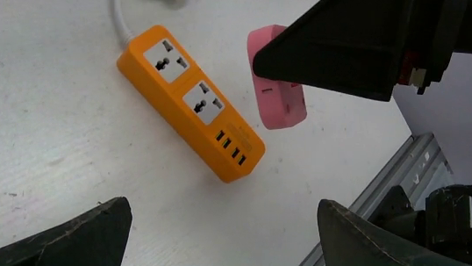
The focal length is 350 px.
Question: Putting the power strip seen at (156, 64) into the spot the pink plug adapter seen at (281, 103) currently occupies means moving it which way in the image, right or left? Answer in JSON.
Answer: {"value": "right"}

Question: Sideways bump of the power strip seen at (156, 64) with the gripper: trailing edge is left or right, camera view? Answer in JSON.
Answer: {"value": "right"}

